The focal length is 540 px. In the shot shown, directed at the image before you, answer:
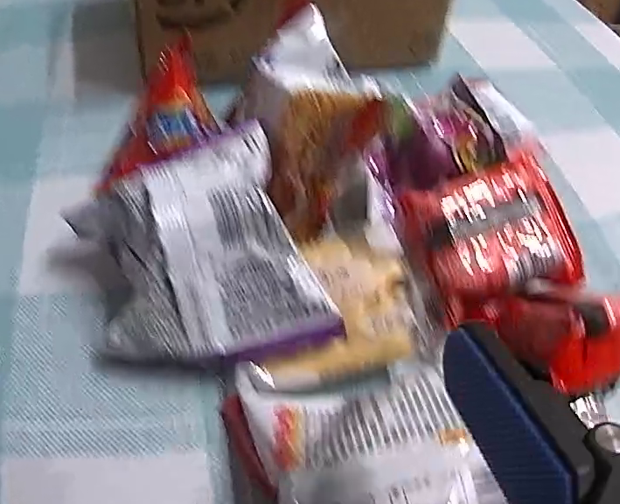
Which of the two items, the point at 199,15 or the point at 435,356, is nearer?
the point at 435,356

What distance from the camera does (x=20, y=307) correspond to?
8.87 inches

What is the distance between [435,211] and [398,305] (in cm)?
4.5

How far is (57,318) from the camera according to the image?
22.5cm

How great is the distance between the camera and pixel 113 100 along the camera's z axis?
325mm

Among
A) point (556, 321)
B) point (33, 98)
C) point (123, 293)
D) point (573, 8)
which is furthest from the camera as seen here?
point (573, 8)

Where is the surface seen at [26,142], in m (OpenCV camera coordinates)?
(-0.173, -0.064, 0.292)

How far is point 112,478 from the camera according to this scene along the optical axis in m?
0.18

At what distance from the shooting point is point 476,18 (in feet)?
1.47

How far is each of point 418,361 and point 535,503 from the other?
137mm

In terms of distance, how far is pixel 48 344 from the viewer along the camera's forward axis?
21.6 cm

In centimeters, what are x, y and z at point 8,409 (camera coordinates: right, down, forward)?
(-12.2, 7.1, 19.4)

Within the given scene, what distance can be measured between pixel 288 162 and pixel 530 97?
23.6cm

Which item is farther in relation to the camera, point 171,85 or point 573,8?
point 573,8

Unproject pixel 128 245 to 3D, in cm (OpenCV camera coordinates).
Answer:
(-7.3, -0.2, 21.1)

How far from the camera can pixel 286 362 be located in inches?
8.29

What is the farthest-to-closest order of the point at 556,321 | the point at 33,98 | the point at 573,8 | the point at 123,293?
1. the point at 573,8
2. the point at 33,98
3. the point at 123,293
4. the point at 556,321

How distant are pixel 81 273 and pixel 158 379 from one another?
0.224 feet

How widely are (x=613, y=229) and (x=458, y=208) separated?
135 millimetres

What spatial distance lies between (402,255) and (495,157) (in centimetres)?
7.0

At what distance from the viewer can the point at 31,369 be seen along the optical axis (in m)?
0.21

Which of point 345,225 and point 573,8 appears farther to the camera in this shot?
point 573,8

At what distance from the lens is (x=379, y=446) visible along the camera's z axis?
6.27 inches
